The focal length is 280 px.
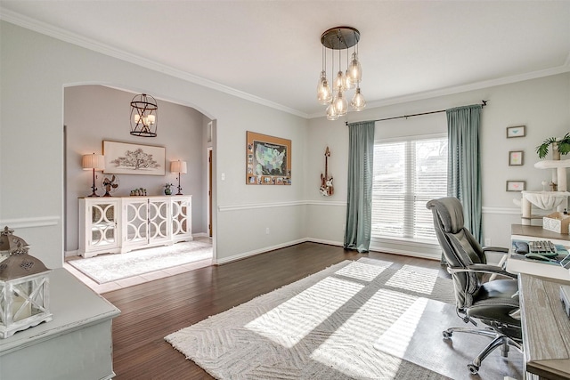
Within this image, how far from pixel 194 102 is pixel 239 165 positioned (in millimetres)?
1189

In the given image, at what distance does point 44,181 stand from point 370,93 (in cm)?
441

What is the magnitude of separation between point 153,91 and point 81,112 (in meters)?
2.57

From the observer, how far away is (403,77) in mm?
3891

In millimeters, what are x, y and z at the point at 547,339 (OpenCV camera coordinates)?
(654, 373, 702)

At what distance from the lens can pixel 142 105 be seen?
18.8 ft

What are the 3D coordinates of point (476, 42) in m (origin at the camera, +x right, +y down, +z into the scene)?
(1.97, -1.53, 2.90)

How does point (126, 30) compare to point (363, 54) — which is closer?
point (126, 30)

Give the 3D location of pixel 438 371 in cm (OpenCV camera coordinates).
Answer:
(99, 117, 181)

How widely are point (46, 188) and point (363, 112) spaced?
476cm

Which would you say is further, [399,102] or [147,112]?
[147,112]

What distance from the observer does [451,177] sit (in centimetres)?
429

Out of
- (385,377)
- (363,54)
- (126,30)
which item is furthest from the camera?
(363,54)

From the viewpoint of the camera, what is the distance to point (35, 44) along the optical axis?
2.59 meters

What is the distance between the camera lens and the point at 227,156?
4414 mm

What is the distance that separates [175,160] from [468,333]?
19.4ft

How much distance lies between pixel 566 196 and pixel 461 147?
4.74 feet

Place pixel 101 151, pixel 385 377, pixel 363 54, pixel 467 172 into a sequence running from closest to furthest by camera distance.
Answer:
pixel 385 377 < pixel 363 54 < pixel 467 172 < pixel 101 151

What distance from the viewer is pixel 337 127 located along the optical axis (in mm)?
5609

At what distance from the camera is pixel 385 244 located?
5105 millimetres

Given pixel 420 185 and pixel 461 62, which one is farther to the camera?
pixel 420 185

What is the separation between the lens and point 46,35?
2.65 meters

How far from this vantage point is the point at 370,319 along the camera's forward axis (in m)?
2.53
